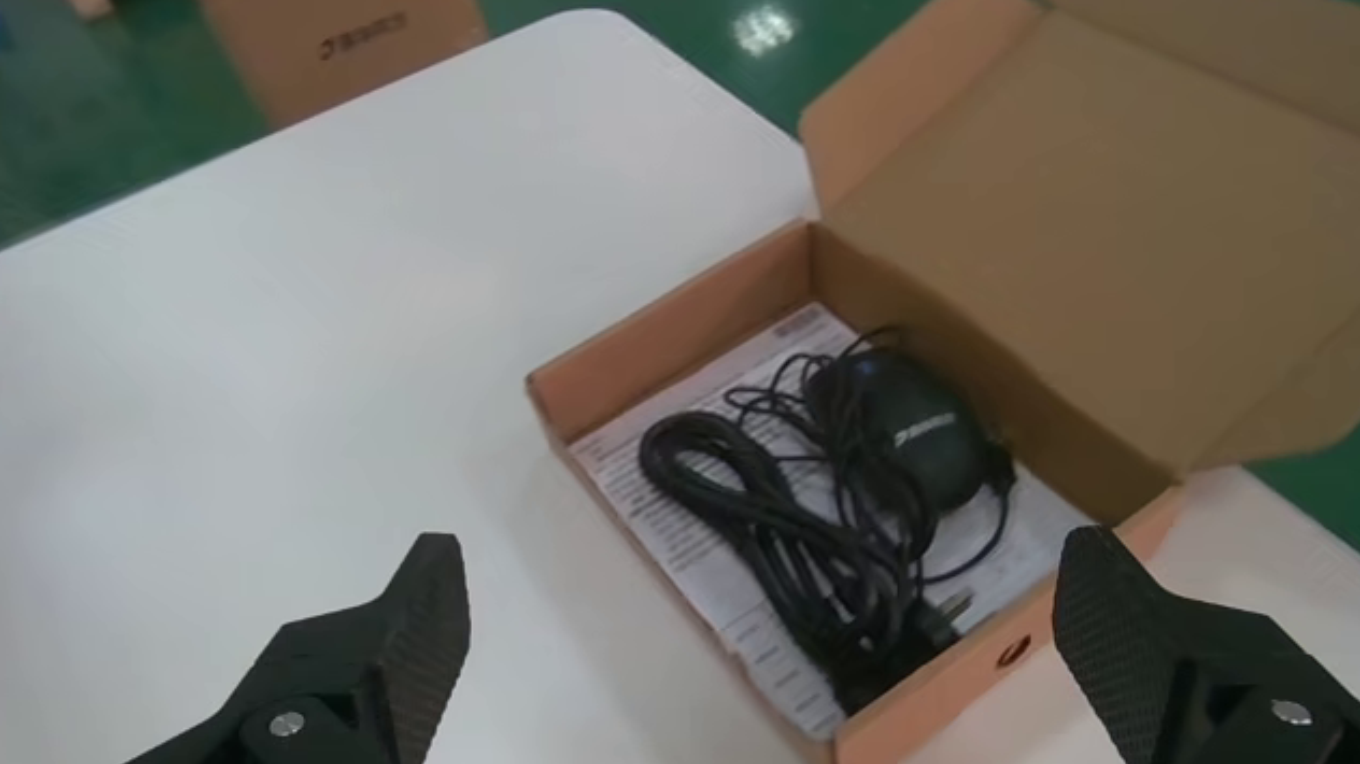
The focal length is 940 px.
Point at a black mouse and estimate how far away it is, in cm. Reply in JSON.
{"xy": [876, 394], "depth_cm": 42.5}
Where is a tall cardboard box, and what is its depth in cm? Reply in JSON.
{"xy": [326, 35], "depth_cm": 100.1}
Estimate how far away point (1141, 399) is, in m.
0.38
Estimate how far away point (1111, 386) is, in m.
0.38
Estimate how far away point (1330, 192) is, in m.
0.38
